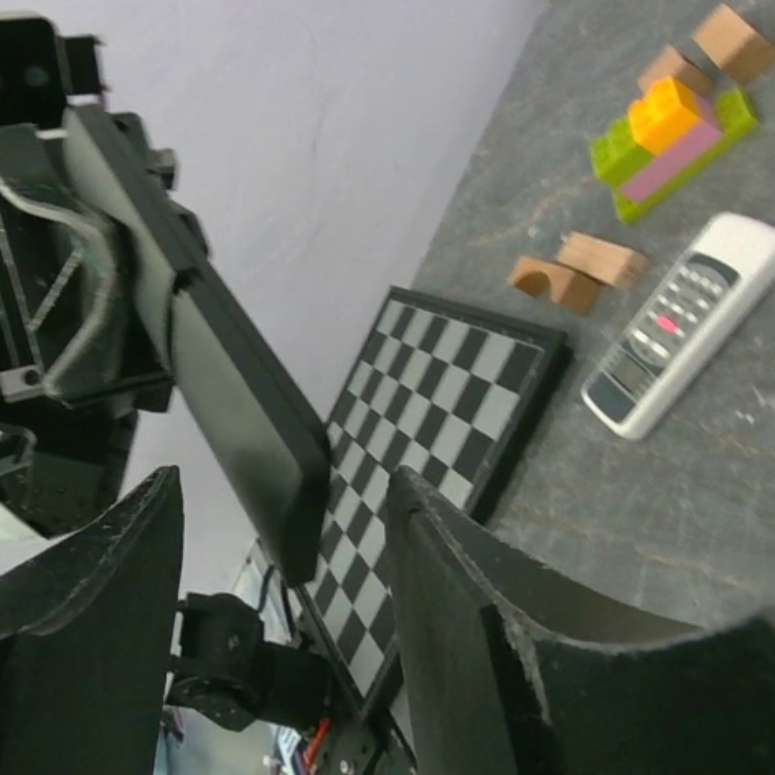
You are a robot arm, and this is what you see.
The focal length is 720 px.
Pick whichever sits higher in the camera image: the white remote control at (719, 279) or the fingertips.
In the camera image, the white remote control at (719, 279) appears higher than the fingertips.
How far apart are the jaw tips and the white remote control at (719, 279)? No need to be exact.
It's 0.34 m.
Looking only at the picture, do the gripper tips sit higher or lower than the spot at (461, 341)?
In the picture, the gripper tips appear lower than the spot at (461, 341).
